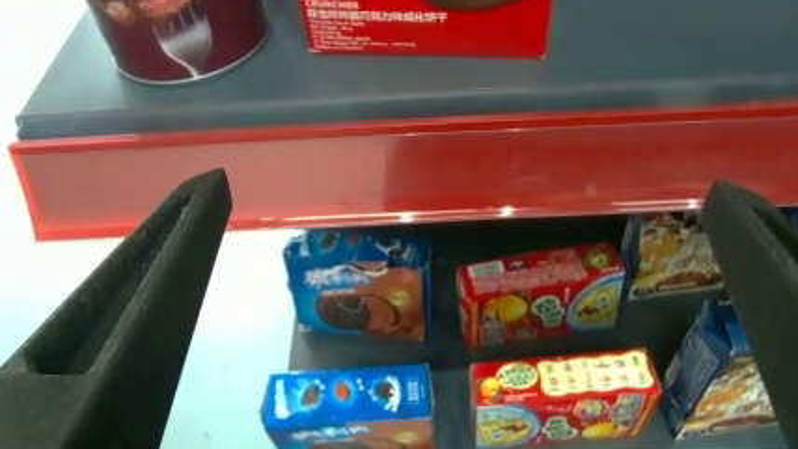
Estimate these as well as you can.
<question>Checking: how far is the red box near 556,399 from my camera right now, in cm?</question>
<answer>approx. 46.0cm</answer>
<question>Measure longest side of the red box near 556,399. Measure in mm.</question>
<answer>approx. 140mm</answer>
